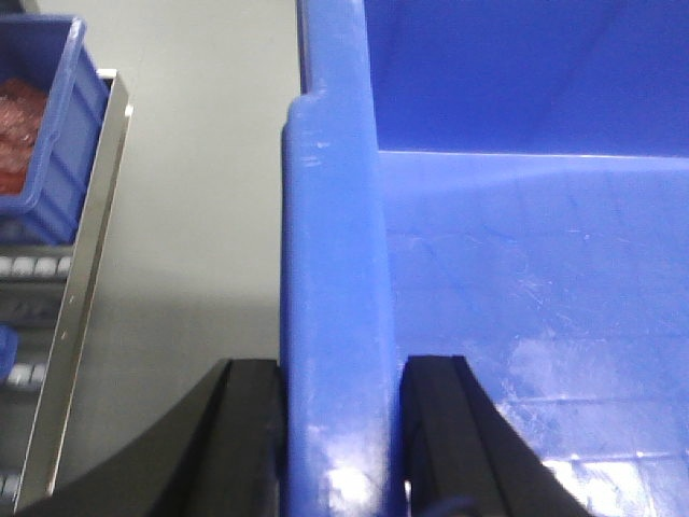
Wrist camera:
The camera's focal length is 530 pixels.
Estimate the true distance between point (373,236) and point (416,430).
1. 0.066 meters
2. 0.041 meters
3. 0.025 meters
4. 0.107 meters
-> 2
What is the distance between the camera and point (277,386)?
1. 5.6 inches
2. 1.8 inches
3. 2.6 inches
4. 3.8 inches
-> 4
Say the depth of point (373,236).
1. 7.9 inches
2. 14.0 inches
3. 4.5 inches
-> 3
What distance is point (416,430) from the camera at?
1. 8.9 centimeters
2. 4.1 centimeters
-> 1
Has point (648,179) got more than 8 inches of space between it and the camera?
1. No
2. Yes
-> 2
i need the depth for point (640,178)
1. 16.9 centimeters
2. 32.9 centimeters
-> 2
